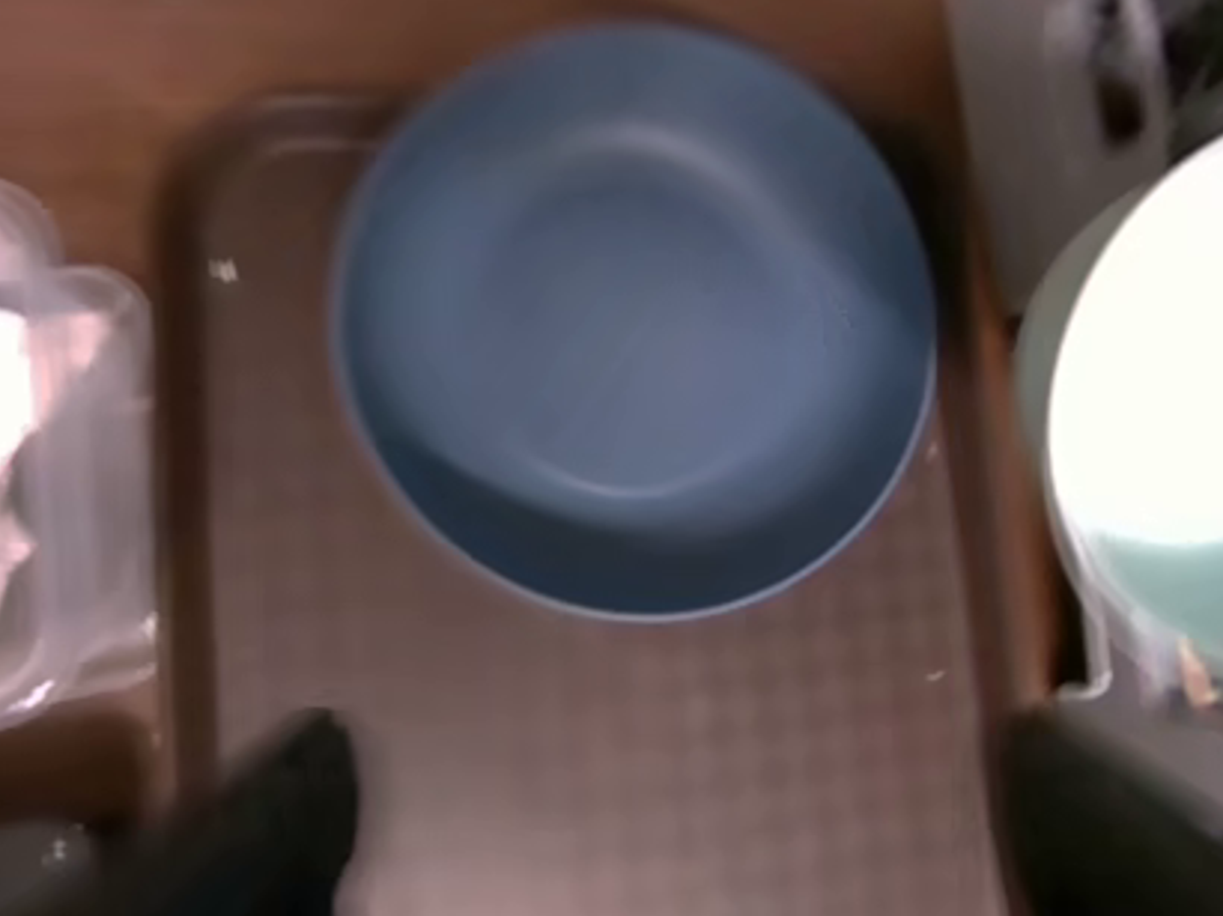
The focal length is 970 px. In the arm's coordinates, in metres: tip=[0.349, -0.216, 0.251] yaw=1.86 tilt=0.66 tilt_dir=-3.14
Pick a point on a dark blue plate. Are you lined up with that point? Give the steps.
Dark blue plate: pixel (633, 296)
Where the gripper would land if it went straight down: (511, 627)
Gap right in the image ≈ 0.041 m
Gap up in the image ≈ 0.123 m
Image right, in the arm's axes = (cos(yaw), sin(yaw)) = (cos(1.86), sin(1.86)) = (-0.285, 0.958)
Image up, in the arm's axes = (-sin(yaw), cos(yaw)) = (-0.958, -0.285)
Move = gap right × image right + gap up × image up = 0.041 × (-0.285, 0.958) + 0.123 × (-0.958, -0.285) = (-0.130, 0.004) m
Goal = tip + move = (0.349, -0.216) + (-0.130, 0.004) = (0.219, -0.212) m
Length of the move = √((-0.130)² + 0.004²) = 0.130 m
Lined up (within 0.02 m)? 0.130 ≥ 0.02, so no
